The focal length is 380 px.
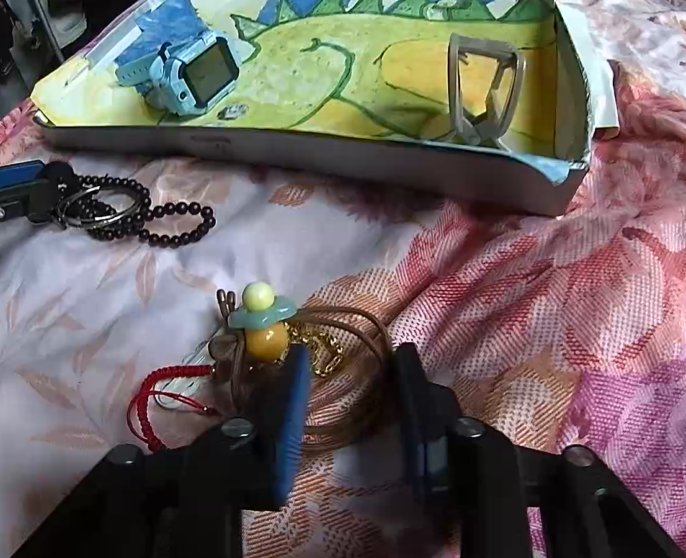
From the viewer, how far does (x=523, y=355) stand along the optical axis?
0.098m

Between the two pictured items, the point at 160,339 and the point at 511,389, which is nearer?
the point at 511,389

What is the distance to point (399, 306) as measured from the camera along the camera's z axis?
15.1cm

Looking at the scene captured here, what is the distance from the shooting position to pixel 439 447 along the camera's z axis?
0.248 feet

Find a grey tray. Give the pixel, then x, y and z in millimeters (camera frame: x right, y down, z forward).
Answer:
(318, 162), at (-11, -50, 161)

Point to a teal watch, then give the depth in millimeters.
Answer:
[195, 72], 180 millimeters

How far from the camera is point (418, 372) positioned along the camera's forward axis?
0.334ft

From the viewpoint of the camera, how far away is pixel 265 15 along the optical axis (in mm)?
257

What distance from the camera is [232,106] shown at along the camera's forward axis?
0.204 m

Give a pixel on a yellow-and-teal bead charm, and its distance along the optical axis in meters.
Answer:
(259, 317), 0.130 meters

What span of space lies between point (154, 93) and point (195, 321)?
7.11 inches

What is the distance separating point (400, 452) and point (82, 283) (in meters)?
0.164

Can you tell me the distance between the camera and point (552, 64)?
18.0cm

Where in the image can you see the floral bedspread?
(654, 274)

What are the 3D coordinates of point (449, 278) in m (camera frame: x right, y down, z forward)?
(0.039, 0.000, 0.137)

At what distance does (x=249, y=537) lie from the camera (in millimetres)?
76

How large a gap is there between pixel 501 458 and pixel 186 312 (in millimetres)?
130

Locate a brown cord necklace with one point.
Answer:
[343, 336]

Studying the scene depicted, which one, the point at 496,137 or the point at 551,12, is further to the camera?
the point at 551,12

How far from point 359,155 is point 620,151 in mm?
143

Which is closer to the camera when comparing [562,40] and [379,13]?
[562,40]

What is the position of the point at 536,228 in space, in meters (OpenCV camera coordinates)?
(0.076, -0.019, 0.135)

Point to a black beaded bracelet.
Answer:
[138, 211]
